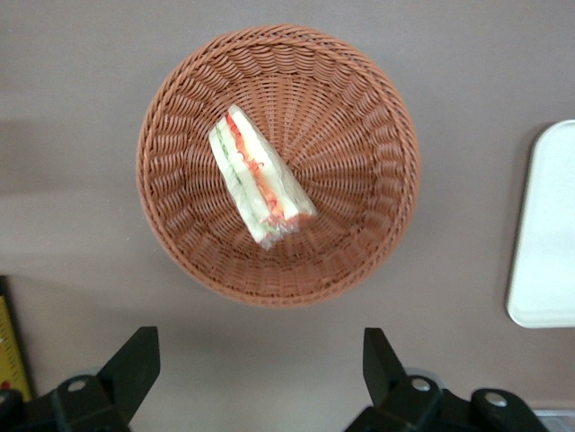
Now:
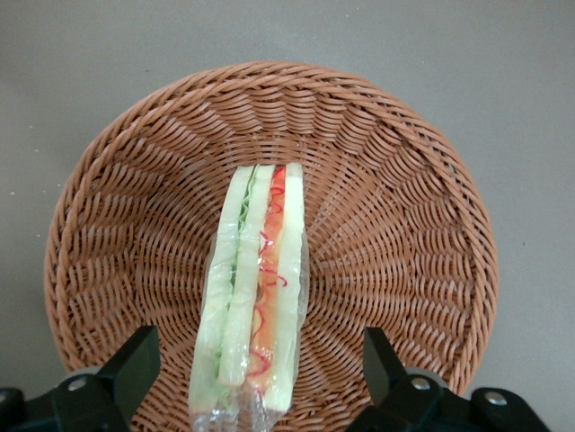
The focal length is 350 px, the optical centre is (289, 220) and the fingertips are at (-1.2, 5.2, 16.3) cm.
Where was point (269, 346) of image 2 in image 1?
[271, 192]
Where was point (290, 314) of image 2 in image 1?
[273, 174]
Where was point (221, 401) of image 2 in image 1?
[268, 228]
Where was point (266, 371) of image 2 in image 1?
[276, 203]
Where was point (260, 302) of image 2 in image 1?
[257, 180]
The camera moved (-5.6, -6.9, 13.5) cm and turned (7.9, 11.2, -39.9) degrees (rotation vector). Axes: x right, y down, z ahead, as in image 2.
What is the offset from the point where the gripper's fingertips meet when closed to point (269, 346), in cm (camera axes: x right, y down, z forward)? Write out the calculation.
Match in image 1: (271, 192)
Lens distortion: small
Without the rotation = (271, 192) rotated by (-7.9, -11.2, 39.9) degrees = (213, 208)
Shift in y = 208 - 346 = -138 px
Pixels from centre = 208 - 220 = -12 px
Depth = (focal length * move down - pixels from centre * move ahead) / shift = (350 * (-6.9) - (-12) * 13.5) / (-138) = (-2415 - (-162)) / (-138) = -2253 / (-138) = 16.3 cm
Right of the camera = (x - centre x) * depth / focal length = (269 - 289) * 16.3 / 350 = -0.9 cm
Down from the camera = (y - centre y) * depth / focal length = (346 - 220) * 16.3 / 350 = 5.9 cm
From the fingertips = (right, down, depth) - fingertips = (-0.9, 5.9, 16.3) - (-1.2, 5.2, 16.3) = (0.3, 0.7, 0.0) cm
Between the fingers? yes
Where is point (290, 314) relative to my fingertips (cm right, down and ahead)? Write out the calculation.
Match in image 1: (273, 174)
Lens distortion: small
Without the rotation = (273, 174) rotated by (-7.9, -11.2, 39.9) degrees = (227, 196)
Shift in y = 196 - 314 = -118 px
Pixels from centre = 196 - 220 = -24 px
Depth = (focal length * move down - pixels from centre * move ahead) / shift = (350 * (-6.9) - (-24) * 13.5) / (-118) = (-2415 - (-324)) / (-118) = -2091 / (-118) = 17.7 cm
Right of the camera = (x - centre x) * depth / focal length = (290 - 289) * 17.7 / 350 = 0.1 cm
Down from the camera = (y - centre y) * depth / focal length = (314 - 220) * 17.7 / 350 = 4.8 cm
From the fingertips = (right, down, depth) - fingertips = (0.1, 4.8, 17.7) - (-1.2, 5.2, 16.3) = (1.3, -0.4, 1.4) cm
Between the fingers? no
